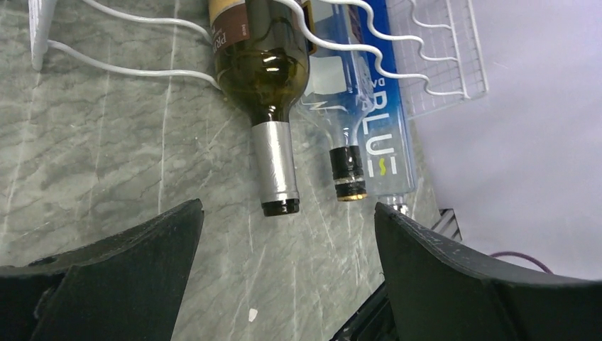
### Estimate the camera's range to point 27,37. Give it in cm.
17.5

### Point 204,299 — depth in cm?
22.2

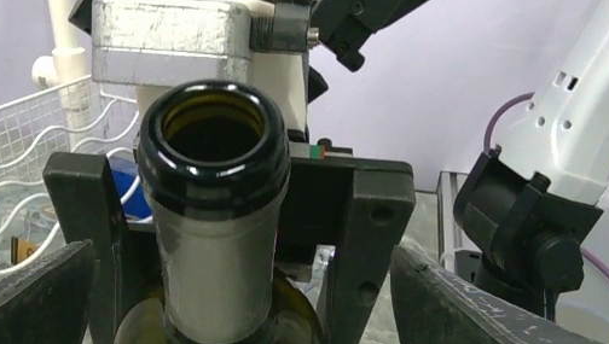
### Estimate the camera's range to point 216,120. Give it in cm.
10.6

### Point 554,228 — depth in cm?
36.3

